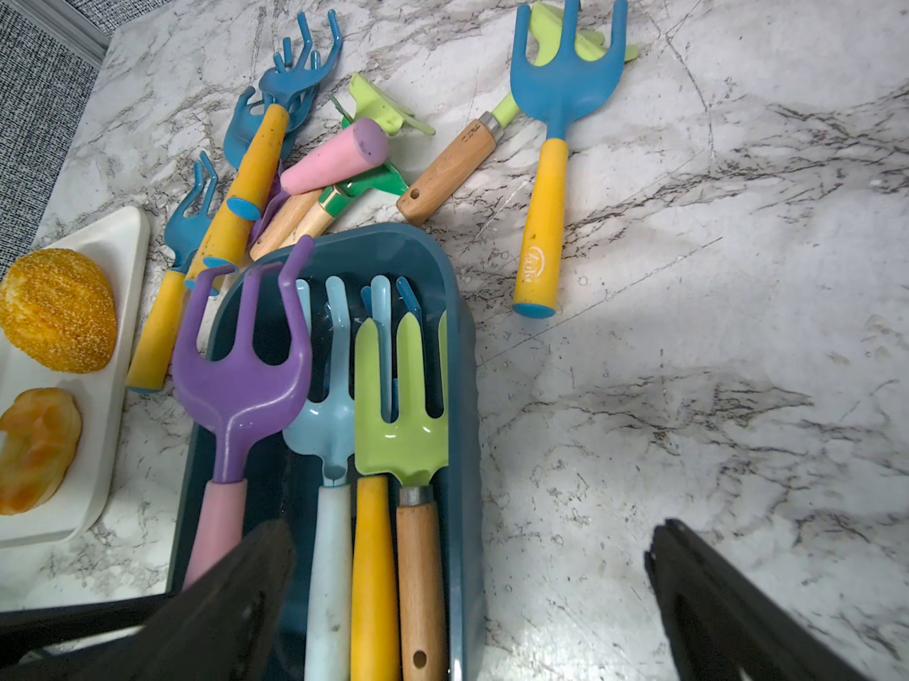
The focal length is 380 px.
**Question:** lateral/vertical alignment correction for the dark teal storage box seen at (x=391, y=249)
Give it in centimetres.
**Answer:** left: 4.8 cm / up: 2.8 cm

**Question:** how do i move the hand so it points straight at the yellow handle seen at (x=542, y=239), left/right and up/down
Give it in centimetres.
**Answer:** right: 4.0 cm / up: 3.3 cm

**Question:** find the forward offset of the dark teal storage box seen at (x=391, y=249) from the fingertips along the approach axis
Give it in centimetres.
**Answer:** 15.6 cm

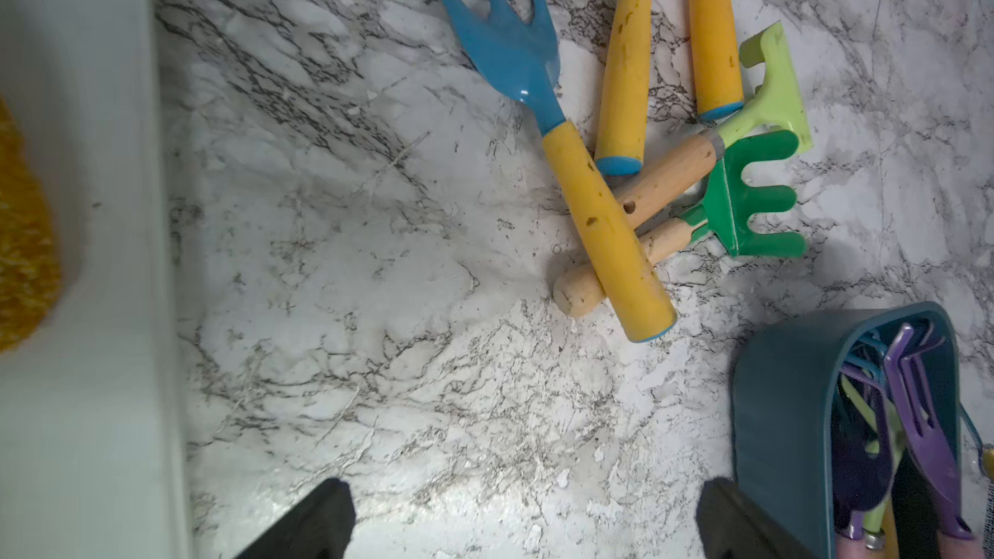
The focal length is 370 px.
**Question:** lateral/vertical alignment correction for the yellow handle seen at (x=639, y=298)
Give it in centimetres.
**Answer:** right: 5.4 cm / up: 0.6 cm

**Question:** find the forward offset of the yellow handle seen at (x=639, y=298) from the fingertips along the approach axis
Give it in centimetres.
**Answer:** 8.5 cm

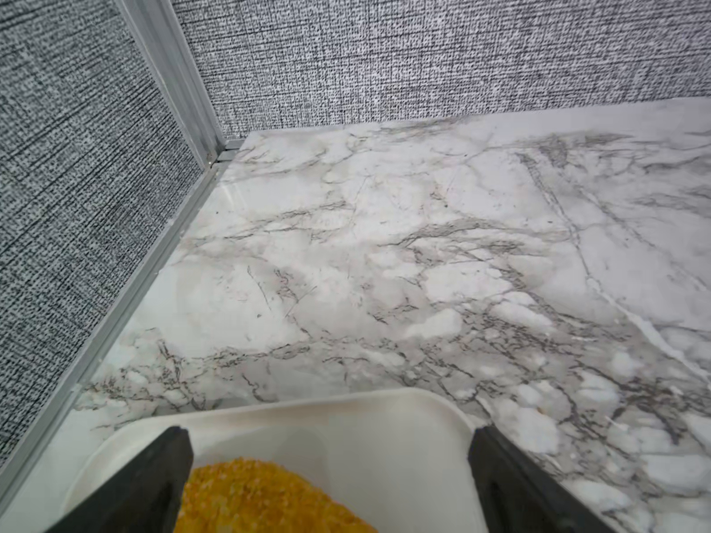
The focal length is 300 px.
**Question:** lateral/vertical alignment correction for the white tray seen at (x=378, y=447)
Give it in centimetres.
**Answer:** right: 2.8 cm / down: 5.8 cm

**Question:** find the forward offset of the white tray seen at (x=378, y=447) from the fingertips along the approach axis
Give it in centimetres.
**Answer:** 3.7 cm

